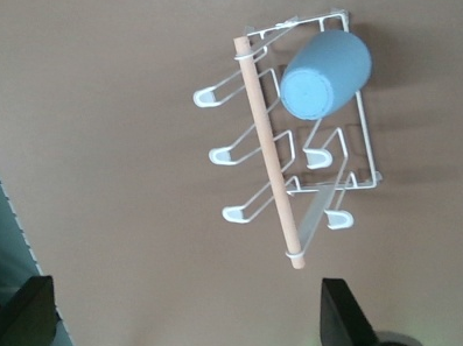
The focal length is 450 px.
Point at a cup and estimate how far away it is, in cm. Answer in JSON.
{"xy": [325, 75], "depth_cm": 40.8}
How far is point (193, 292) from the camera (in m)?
0.813
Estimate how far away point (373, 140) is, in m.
0.575
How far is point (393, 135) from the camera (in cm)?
56.2
